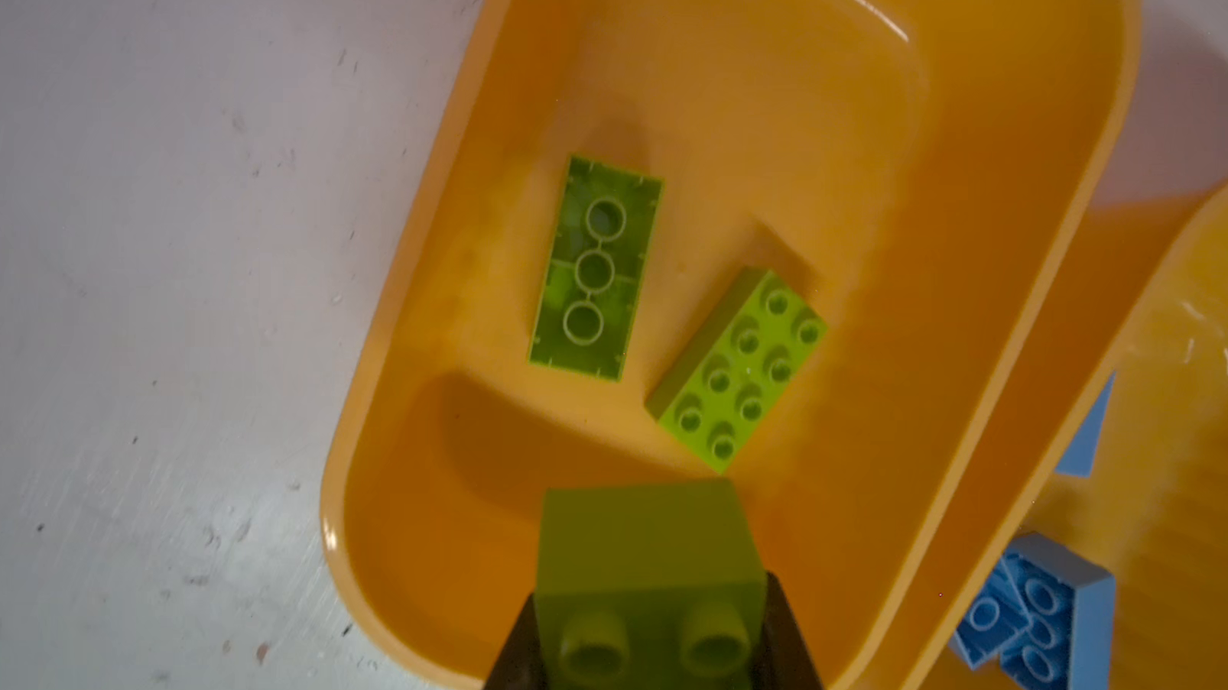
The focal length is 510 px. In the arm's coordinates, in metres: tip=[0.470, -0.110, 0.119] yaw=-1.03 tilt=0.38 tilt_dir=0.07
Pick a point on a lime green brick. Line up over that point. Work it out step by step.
Lime green brick: at (649, 581)
Where the gripper would land: (602, 629)
Offset right in the image ≈ 0.003 m
Offset up in the image ≈ 0.020 m
Image right, in the arm's axes = (cos(yaw), sin(yaw)) = (cos(-1.03), sin(-1.03)) = (0.515, -0.857)
Image up, in the arm's axes = (-sin(yaw), cos(yaw)) = (0.857, 0.515)
Move = offset right · image right + offset up · image up = 0.003 · (0.515, -0.857) + 0.020 · (0.857, 0.515) = (0.019, 0.008) m
Target = tip + move = (0.470, -0.110) + (0.019, 0.008) = (0.489, -0.102) m
Length of the move = √(0.019² + 0.008²) = 0.021 m
Lined up to begin with (within 0.02 m)? 0.021 ≥ 0.02, so no
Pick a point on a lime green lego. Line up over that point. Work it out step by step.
Lime green lego: at (761, 332)
Where the gripper would land: (602, 629)
Offset right in the image ≈ 0.071 m
Offset up in the image ≈ 0.039 m
Image right, in the arm's axes = (cos(yaw), sin(yaw)) = (cos(-1.03), sin(-1.03)) = (0.515, -0.857)
Image up, in the arm's axes = (-sin(yaw), cos(yaw)) = (0.857, 0.515)
Move = offset right · image right + offset up · image up = 0.071 · (0.515, -0.857) + 0.039 · (0.857, 0.515) = (0.070, -0.041) m
Target = tip + move = (0.470, -0.110) + (0.070, -0.041) = (0.540, -0.151) m
Length of the move = √(0.070² + (-0.041)²) = 0.081 m
Lined up to begin with (within 0.02 m)? 0.081 ≥ 0.02, so no
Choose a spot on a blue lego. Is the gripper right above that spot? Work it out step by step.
Blue lego: at (1057, 657)
Where the gripper would land: (602, 629)
Offset right in the image ≈ 0.214 m
Offset up in the image ≈ -0.097 m
Image right, in the arm's axes = (cos(yaw), sin(yaw)) = (cos(-1.03), sin(-1.03)) = (0.515, -0.857)
Image up, in the arm's axes = (-sin(yaw), cos(yaw)) = (0.857, 0.515)
Move = offset right · image right + offset up · image up = 0.214 · (0.515, -0.857) + (-0.097) · (0.857, 0.515) = (0.027, -0.233) m
Target = tip + move = (0.470, -0.110) + (0.027, -0.233) = (0.497, -0.343) m
Length of the move = √(0.027² + (-0.233)²) = 0.235 m
Lined up (within 0.02 m)? 0.235 ≥ 0.02, so no
